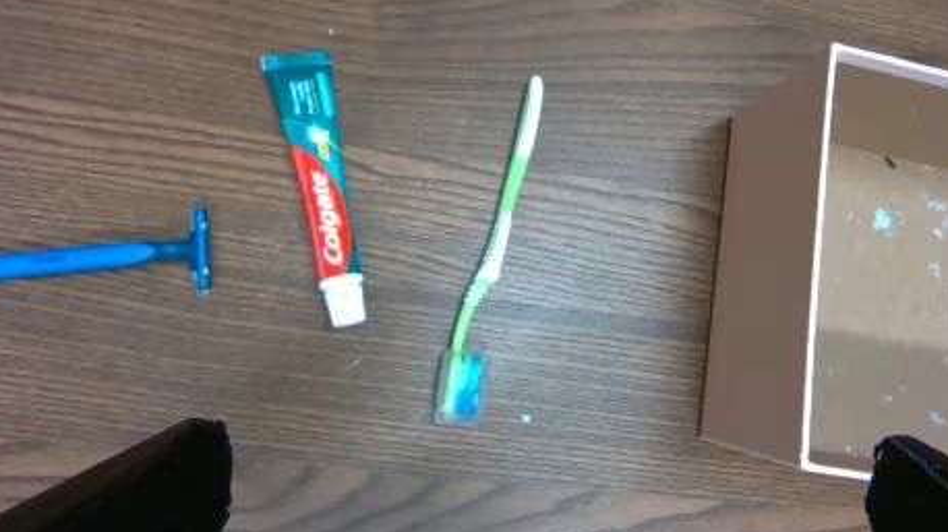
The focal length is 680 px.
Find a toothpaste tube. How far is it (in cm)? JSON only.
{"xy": [299, 73], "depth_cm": 34.7}
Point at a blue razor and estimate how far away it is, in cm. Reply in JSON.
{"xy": [85, 259], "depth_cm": 30.7}
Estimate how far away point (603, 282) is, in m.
0.367
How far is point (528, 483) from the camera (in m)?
0.339
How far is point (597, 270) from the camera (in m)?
0.367
